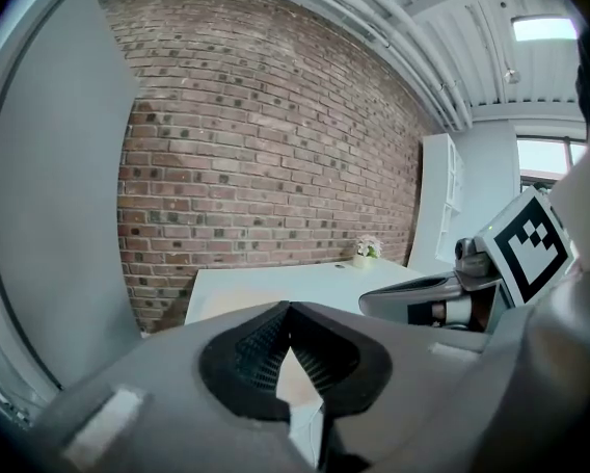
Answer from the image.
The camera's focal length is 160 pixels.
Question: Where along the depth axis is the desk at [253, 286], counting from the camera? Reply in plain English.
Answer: Around 23.4 inches.

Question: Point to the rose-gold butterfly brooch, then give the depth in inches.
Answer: I don't see the rose-gold butterfly brooch anywhere in the frame.

